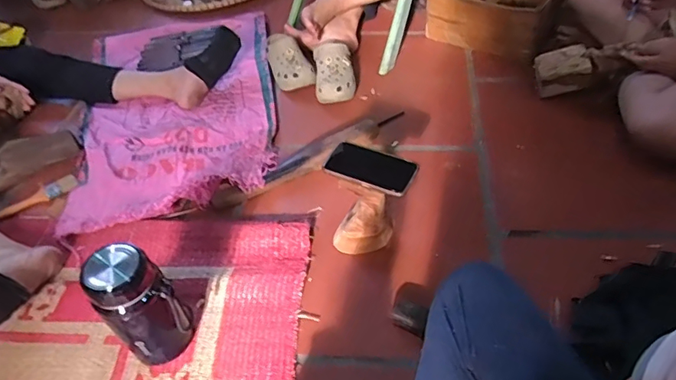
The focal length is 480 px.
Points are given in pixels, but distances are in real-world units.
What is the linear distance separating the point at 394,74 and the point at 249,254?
63.3cm

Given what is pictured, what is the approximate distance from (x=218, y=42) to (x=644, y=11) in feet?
3.30

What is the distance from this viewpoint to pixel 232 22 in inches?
58.98

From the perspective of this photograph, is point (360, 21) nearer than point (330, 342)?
No

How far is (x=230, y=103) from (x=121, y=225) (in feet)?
1.34

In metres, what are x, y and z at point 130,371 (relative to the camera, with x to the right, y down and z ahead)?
(-0.326, 0.287, 0.770)

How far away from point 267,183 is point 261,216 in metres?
0.07

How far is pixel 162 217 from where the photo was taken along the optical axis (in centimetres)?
98.6

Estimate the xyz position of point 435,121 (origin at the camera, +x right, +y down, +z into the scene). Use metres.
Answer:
(0.232, -0.160, 1.133)

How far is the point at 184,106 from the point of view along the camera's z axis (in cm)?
123.5

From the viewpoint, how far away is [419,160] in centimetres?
105.3

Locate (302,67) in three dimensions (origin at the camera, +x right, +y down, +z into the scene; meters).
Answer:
(-0.086, -0.298, 1.212)

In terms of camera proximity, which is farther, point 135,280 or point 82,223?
point 82,223

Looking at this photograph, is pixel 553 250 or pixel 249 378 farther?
pixel 553 250

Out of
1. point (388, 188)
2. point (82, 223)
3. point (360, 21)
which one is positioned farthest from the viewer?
point (360, 21)

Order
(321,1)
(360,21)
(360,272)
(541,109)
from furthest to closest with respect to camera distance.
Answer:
(360,21) → (321,1) → (541,109) → (360,272)

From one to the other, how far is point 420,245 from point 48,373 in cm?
65.5

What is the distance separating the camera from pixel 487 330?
1.635 feet

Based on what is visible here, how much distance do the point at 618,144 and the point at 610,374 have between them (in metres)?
0.54

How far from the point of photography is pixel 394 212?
937 mm

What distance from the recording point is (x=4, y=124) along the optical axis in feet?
3.97

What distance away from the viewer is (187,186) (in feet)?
3.21

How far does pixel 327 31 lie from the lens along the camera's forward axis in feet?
4.34
